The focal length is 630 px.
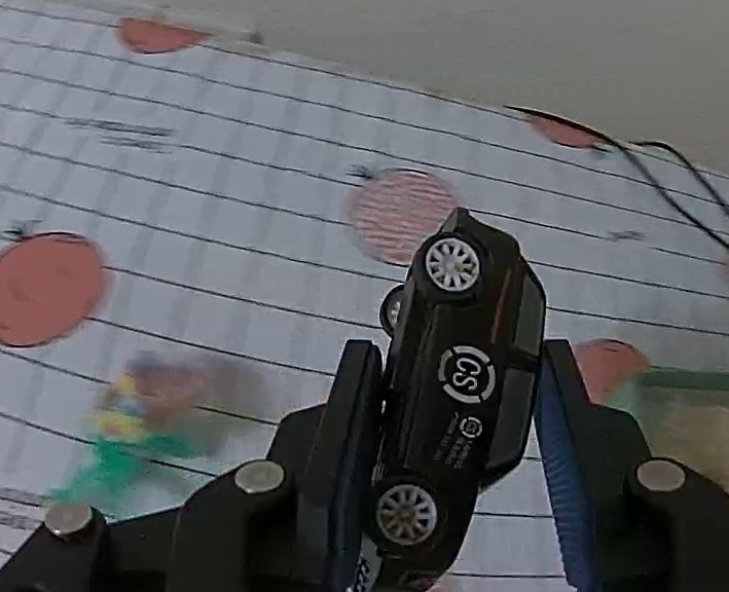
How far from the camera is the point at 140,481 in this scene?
0.252 meters

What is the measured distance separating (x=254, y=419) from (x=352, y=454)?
7.72 inches

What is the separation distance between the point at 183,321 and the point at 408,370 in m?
0.212

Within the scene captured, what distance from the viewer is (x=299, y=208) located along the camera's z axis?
0.342 m

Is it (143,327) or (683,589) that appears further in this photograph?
(143,327)

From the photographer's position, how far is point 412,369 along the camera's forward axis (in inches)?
4.10

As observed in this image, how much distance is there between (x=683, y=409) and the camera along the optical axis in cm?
30.0

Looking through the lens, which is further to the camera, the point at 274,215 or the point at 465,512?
the point at 274,215

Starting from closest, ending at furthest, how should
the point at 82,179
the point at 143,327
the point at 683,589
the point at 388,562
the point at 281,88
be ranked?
the point at 683,589, the point at 388,562, the point at 143,327, the point at 82,179, the point at 281,88

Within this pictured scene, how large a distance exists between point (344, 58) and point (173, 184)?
220 mm

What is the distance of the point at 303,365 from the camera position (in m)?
0.296

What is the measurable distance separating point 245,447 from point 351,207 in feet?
0.486

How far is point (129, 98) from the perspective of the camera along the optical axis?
1.171 feet

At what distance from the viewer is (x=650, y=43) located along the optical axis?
0.432 metres

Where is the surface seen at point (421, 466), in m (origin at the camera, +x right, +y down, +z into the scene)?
(0.008, 0.027, 0.098)

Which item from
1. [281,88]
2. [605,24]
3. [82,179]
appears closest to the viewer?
[82,179]

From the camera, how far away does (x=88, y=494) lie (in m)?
0.243

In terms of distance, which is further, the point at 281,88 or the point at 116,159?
the point at 281,88

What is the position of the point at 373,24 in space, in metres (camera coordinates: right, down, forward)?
(0.004, -0.208, 0.456)

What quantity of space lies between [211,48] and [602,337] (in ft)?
1.010

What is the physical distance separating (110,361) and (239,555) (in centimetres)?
23.1

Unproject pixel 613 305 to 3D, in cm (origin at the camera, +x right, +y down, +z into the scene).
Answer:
(14.4, 0.8, 35.0)

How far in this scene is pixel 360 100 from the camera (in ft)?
1.295
